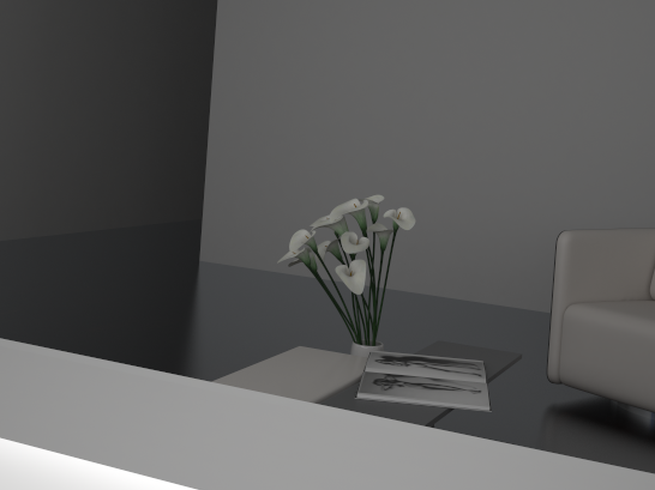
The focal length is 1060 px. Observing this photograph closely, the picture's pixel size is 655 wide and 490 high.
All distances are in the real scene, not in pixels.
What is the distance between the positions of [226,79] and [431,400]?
177 inches

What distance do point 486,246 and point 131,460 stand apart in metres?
5.94

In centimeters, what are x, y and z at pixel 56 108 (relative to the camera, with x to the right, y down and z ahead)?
(-200, -101, 775)

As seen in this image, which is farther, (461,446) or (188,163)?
(188,163)

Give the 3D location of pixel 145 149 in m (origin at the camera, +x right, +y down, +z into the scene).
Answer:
(-1.52, -0.80, 8.80)

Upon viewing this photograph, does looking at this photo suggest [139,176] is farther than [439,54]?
Yes

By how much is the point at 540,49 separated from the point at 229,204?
2.30 metres

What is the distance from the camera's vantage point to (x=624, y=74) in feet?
19.1

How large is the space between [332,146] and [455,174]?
83cm

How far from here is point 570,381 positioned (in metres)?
4.16

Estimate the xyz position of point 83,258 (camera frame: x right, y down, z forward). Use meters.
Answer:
(-1.58, 0.08, 6.93)

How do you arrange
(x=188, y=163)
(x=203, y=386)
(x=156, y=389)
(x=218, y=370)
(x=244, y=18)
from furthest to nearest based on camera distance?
(x=188, y=163)
(x=244, y=18)
(x=218, y=370)
(x=203, y=386)
(x=156, y=389)

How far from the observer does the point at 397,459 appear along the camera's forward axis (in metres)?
0.43

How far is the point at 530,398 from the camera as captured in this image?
421 cm

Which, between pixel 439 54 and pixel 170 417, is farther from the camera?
pixel 439 54

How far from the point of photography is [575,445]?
144 inches

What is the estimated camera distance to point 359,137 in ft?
21.5

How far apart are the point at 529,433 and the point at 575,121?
268 centimetres

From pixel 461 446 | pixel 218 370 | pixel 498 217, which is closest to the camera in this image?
pixel 461 446

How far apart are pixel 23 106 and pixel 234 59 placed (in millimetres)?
1638

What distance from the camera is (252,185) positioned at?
22.7ft

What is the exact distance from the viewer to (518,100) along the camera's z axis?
6.09m

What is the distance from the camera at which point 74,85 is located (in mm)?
7889
